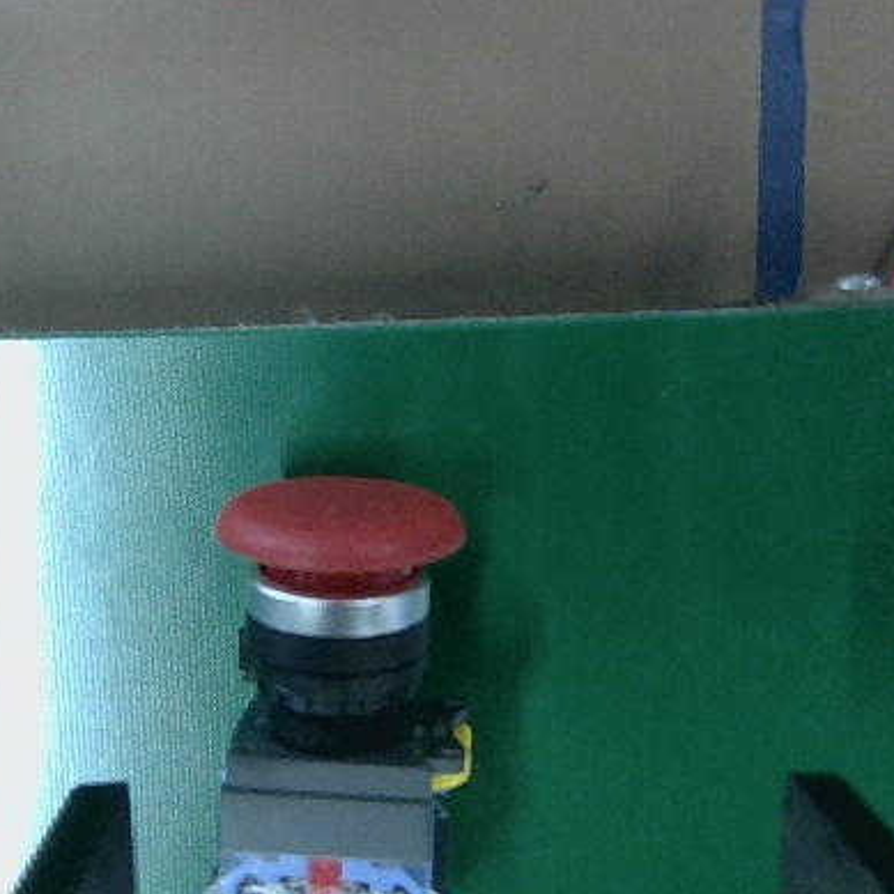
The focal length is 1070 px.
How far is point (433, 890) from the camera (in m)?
0.170
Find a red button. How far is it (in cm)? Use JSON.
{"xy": [334, 534], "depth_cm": 17.0}
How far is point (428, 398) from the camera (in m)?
0.187
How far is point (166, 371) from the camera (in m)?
0.191
